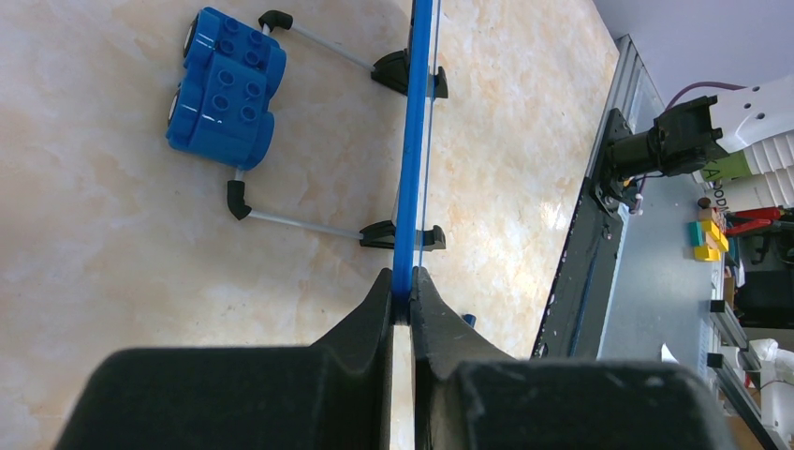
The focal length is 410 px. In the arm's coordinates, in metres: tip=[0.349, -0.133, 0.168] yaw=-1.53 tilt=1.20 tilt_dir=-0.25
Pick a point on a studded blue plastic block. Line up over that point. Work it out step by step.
Studded blue plastic block: at (222, 124)
Going straight down, the gripper lands at: (267, 296)
Gap right in the picture ≈ -0.047 m
Gap up in the picture ≈ 0.095 m
Picture right, in the arm's axes = (cos(yaw), sin(yaw)) = (cos(-1.53), sin(-1.53)) = (0.041, -0.999)
Picture up, in the arm's axes = (-sin(yaw), cos(yaw)) = (0.999, 0.041)
Move = gap right × picture right + gap up × picture up = -0.047 × (0.041, -0.999) + 0.095 × (0.999, 0.041) = (0.093, 0.051) m
Target = tip + move = (0.349, -0.133) + (0.093, 0.051) = (0.442, -0.082) m
Distance to move = √(0.093² + 0.051²) = 0.106 m
Lined up before moving (within 0.02 m)? 0.106 ≥ 0.02, so no
